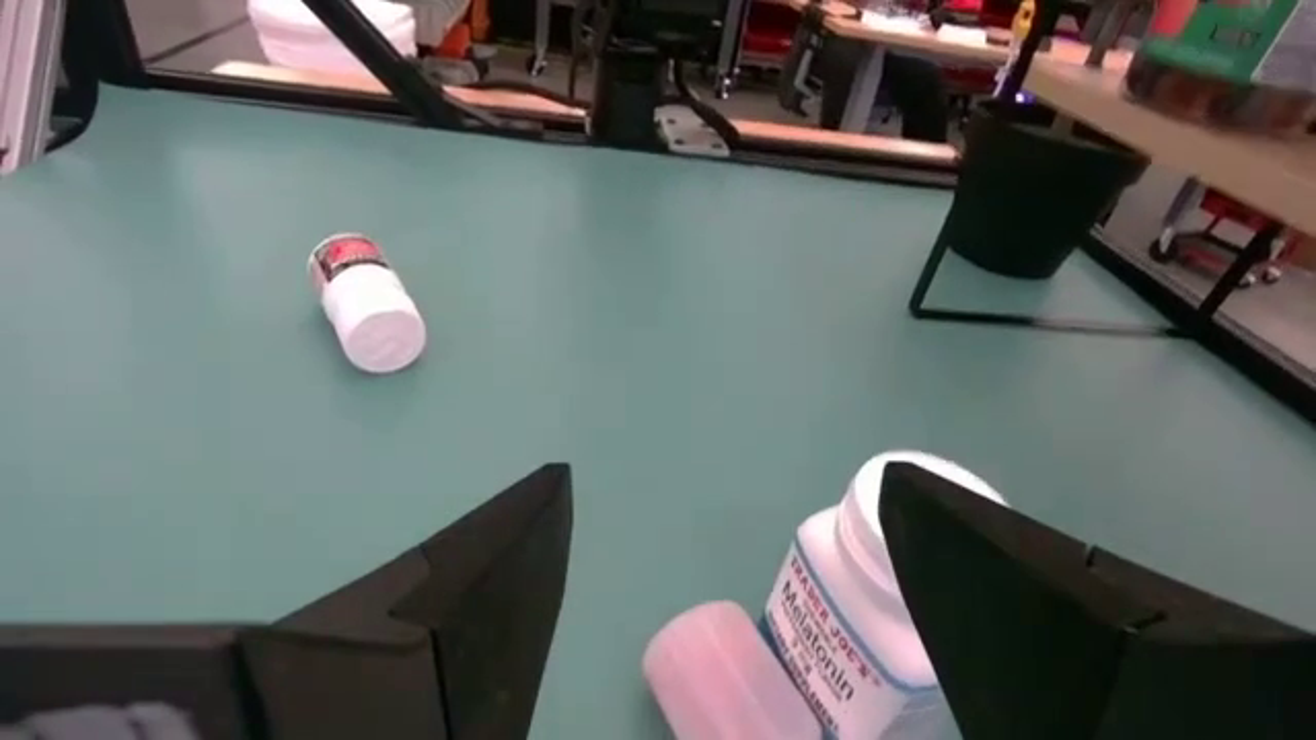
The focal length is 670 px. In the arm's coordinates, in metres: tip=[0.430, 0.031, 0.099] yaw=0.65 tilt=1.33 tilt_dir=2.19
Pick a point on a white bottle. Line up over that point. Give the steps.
White bottle: at (837, 623)
Spot straight below the gripper: below the picture
Offset right in the picture ~ 0.039 m
Offset up in the picture ~ 0.016 m
Picture right, in the arm's axes = (cos(yaw), sin(yaw)) = (cos(0.65), sin(0.65)) = (0.796, 0.605)
Picture up, in the arm's axes = (-sin(yaw), cos(yaw)) = (-0.605, 0.796)
Move = offset right * picture right + offset up * picture up = 0.039 * (0.796, 0.605) + 0.016 * (-0.605, 0.796) = (0.021, 0.036) m
New position = tip + move = (0.430, 0.031) + (0.021, 0.036) = (0.451, 0.067) m
Length of the move = sqrt(0.021**2 + 0.036**2) = 0.042 m
Lined up to begin with (within 0.02 m)? 0.042 >= 0.02, so no
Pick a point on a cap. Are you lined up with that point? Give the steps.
Cap: at (728, 697)
Spot straight below the gripper: below the picture
Offset right in the picture ~ 0.017 m
Offset up in the picture ~ 0.011 m
Picture right, in the arm's axes = (cos(yaw), sin(yaw)) = (cos(0.65), sin(0.65)) = (0.796, 0.605)
Picture up, in the arm's axes = (-sin(yaw), cos(yaw)) = (-0.605, 0.796)
Move = offset right * picture right + offset up * picture up = 0.017 * (0.796, 0.605) + 0.011 * (-0.605, 0.796) = (0.007, 0.019) m
New position = tip + move = (0.430, 0.031) + (0.007, 0.019) = (0.437, 0.050) m
Length of the move = sqrt(0.007**2 + 0.019**2) = 0.02025 m
Lined up (within 0.02 m)? 0.02025 >= 0.02, so no
